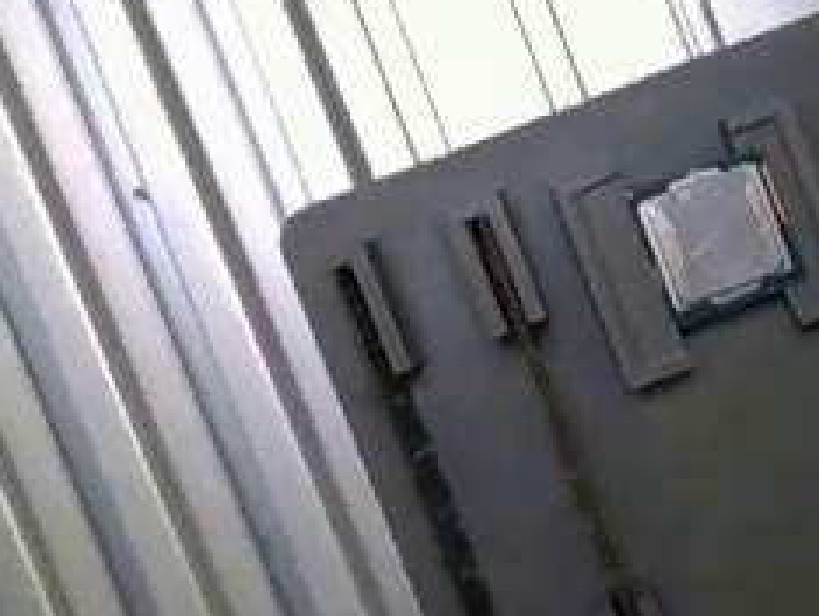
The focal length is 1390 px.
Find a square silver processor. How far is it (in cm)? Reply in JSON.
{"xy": [715, 236], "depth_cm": 35.2}
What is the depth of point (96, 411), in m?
0.373
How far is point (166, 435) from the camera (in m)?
0.373
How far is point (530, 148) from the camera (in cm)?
36.1
